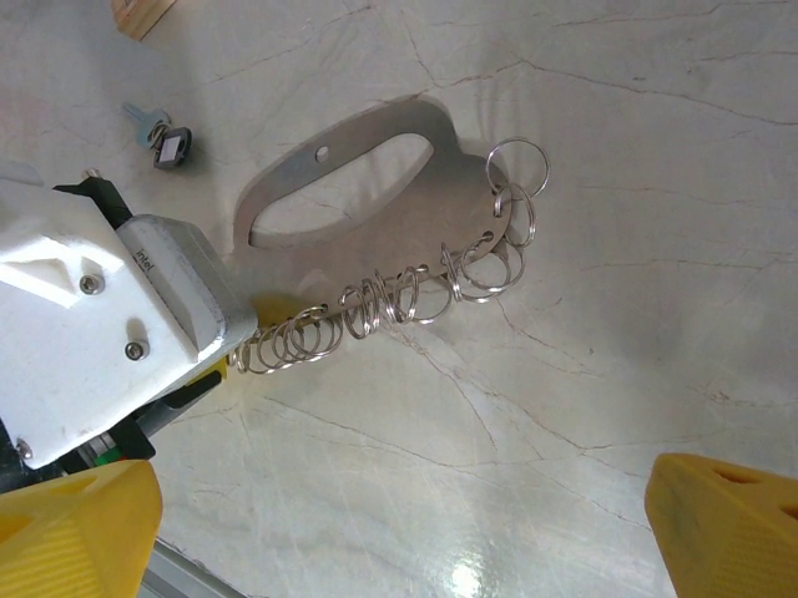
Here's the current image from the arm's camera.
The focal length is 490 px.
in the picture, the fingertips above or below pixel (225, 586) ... above
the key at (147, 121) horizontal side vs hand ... left
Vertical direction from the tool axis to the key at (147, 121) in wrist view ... up
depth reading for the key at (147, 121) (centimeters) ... 29.4
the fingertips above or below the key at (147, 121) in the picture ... below
